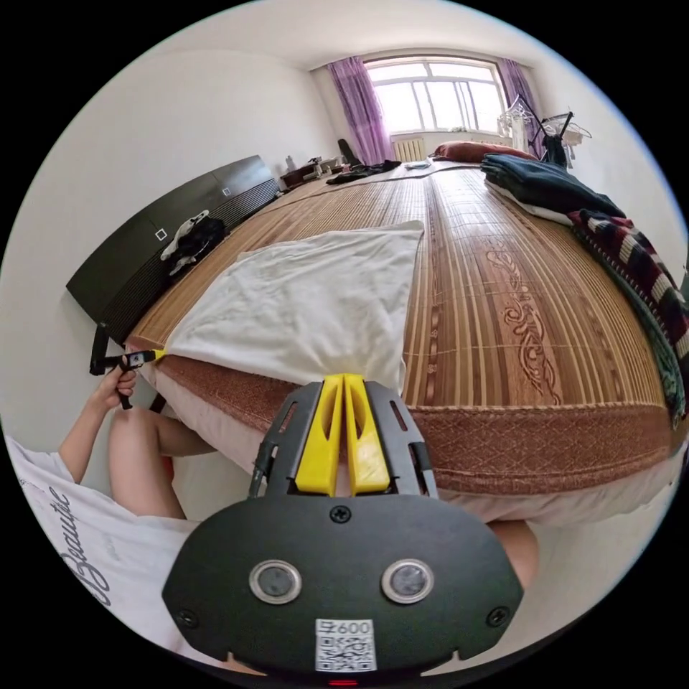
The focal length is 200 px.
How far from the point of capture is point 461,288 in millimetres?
289

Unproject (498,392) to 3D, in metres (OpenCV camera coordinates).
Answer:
(0.170, 0.040, 0.180)

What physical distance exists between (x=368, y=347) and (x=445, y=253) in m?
0.282

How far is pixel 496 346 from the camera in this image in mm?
209

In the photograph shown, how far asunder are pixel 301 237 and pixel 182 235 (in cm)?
97.9

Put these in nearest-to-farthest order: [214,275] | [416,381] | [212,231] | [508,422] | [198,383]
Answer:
1. [508,422]
2. [416,381]
3. [198,383]
4. [214,275]
5. [212,231]

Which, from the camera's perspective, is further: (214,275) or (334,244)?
(214,275)

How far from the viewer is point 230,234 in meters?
1.178

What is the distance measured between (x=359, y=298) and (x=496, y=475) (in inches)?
12.54

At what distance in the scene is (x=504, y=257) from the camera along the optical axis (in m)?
0.278

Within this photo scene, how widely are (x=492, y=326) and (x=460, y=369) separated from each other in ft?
0.264

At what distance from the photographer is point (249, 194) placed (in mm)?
1641

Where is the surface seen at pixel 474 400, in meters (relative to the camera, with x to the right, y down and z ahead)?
(0.145, 0.048, 0.192)

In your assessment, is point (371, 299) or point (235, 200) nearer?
point (371, 299)

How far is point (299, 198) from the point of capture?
115.4 cm

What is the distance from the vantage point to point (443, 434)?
0.630ft

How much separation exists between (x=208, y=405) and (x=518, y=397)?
467 mm

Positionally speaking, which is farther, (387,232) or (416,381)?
(387,232)

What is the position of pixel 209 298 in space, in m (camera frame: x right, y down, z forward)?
(-0.427, -0.185, 0.547)

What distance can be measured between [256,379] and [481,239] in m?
0.533

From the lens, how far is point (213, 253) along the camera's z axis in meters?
1.001

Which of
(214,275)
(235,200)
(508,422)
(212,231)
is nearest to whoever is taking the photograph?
(508,422)

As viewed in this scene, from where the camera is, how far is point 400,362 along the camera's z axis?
0.251 meters
